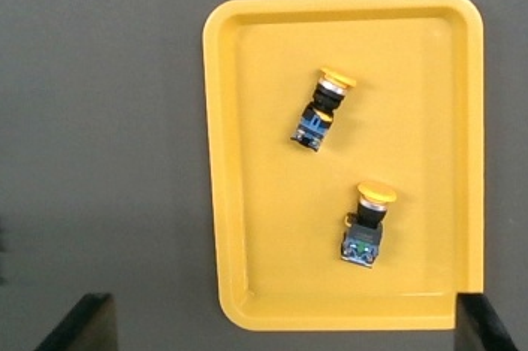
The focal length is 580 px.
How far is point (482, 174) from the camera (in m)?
0.56
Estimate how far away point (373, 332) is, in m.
0.61
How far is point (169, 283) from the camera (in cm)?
62.4
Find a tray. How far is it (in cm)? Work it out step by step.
Pixel: (406, 130)
Edge pixels: (210, 161), (482, 161)
Span in pixels = 482 - 210 = 272 px
Real span ≈ 26.4 cm
Distance = focal length × real span / span in pixels = 580 × 26.4 / 272 = 56.3 cm
